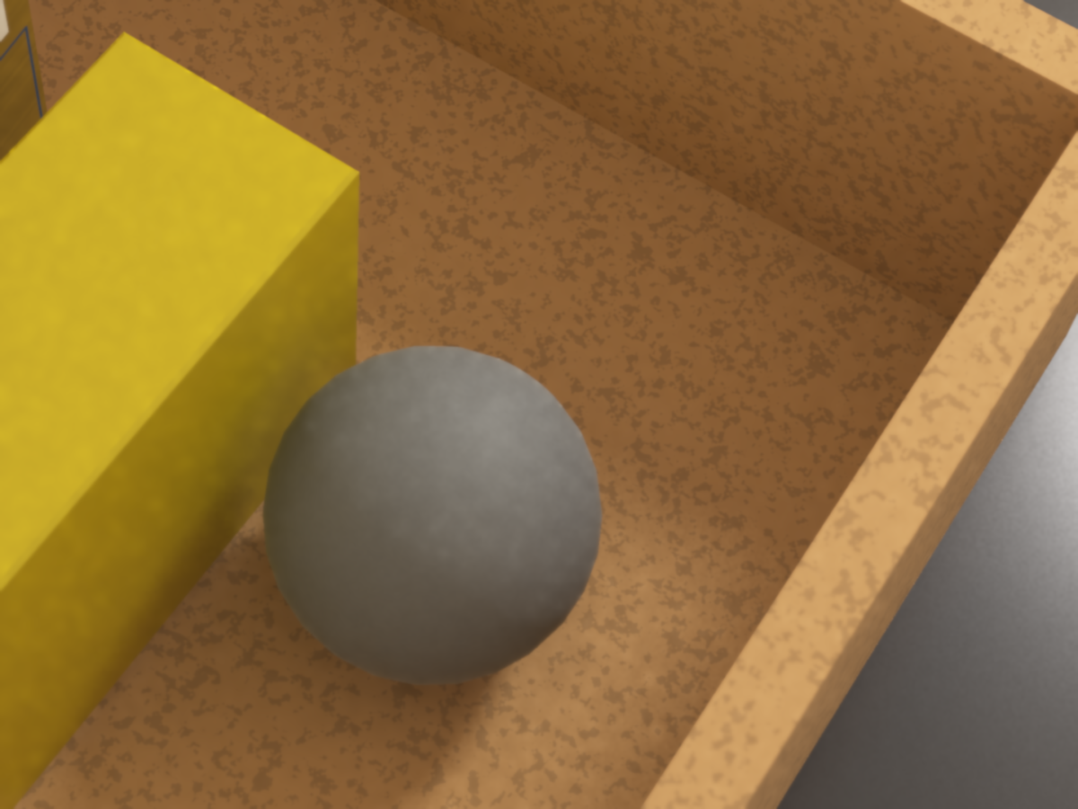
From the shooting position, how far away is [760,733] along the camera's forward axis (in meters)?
0.330

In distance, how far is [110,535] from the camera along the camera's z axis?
14.32 inches

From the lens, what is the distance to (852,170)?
0.430 m

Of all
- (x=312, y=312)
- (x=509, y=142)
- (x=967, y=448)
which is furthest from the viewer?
(x=509, y=142)

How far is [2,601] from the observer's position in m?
0.340

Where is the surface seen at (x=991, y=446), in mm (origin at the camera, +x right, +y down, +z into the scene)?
(75, 7, 414)

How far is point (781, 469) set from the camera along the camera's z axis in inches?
16.96

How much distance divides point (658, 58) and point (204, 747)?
0.142 m

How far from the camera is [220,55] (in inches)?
18.28

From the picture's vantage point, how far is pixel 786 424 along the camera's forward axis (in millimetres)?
435

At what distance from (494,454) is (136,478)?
52 millimetres

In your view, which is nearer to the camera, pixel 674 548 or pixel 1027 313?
pixel 1027 313

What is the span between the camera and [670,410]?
435mm

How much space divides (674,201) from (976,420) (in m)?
0.114

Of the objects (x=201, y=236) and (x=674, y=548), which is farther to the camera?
(x=674, y=548)

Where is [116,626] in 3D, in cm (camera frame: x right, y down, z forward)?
(-6.5, 3.4, 38.8)

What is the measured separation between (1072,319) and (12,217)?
0.185m
